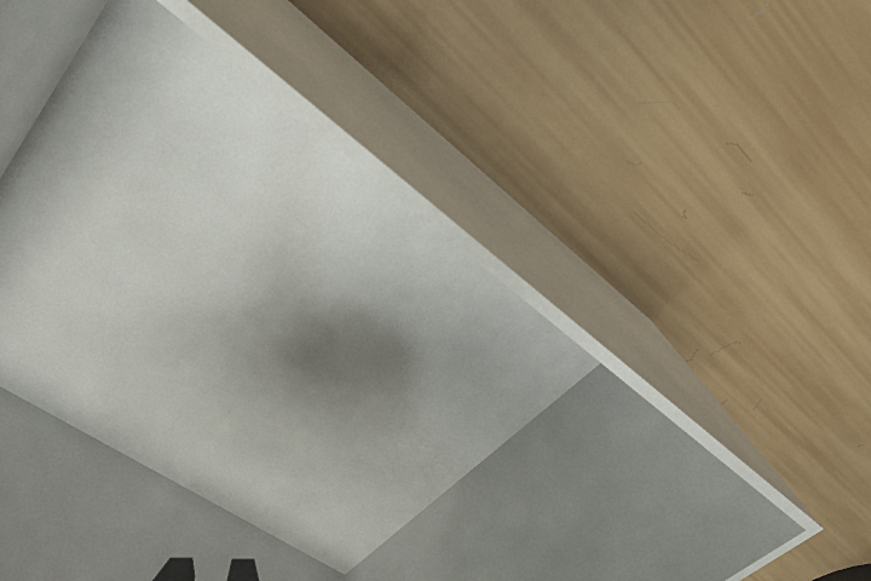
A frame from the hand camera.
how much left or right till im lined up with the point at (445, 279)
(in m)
0.058 meters to the right.
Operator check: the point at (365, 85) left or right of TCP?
Right.
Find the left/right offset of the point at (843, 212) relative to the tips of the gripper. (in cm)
18.2 centimeters to the right.
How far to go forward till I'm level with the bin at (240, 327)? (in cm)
9.5 centimeters.
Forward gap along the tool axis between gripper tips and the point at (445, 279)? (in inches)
3.8 inches.
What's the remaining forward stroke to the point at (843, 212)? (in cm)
10.1 centimeters.
